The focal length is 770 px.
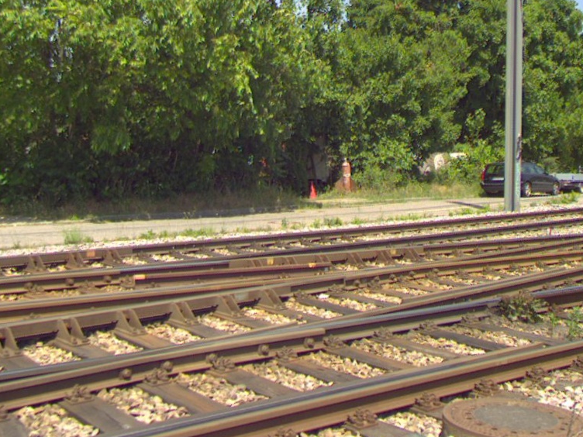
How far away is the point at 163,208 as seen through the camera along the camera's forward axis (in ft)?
68.4

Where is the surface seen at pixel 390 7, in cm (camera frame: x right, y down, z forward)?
(545, -1131, 4256)

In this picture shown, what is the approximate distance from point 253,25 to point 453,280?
38.3ft

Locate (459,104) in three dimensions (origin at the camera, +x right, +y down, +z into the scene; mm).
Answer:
(8139, -5390, 37988)

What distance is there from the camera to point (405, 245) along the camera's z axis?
45.0ft

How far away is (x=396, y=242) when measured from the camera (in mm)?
13496

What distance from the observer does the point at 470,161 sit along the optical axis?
35227mm

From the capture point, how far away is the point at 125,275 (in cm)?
930

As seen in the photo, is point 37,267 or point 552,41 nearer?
point 37,267

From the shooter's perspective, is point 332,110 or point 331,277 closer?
point 331,277

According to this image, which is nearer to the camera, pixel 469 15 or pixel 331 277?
pixel 331 277

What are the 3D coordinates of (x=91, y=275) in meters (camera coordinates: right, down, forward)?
(-2.34, 0.64, 8.90)

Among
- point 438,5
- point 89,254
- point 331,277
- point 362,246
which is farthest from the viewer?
point 438,5

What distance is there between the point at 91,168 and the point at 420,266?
11.6 metres

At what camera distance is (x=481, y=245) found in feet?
43.9

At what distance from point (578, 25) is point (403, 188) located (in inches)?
737

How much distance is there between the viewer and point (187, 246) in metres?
12.0

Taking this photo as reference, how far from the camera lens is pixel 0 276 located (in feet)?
27.4

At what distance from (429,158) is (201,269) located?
28.7 meters

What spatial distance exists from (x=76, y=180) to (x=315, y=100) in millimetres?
12291

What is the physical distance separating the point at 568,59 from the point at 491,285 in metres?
37.2

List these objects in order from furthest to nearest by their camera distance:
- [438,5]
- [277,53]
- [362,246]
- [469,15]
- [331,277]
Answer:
[438,5], [469,15], [277,53], [362,246], [331,277]

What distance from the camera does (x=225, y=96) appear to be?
20.2 metres
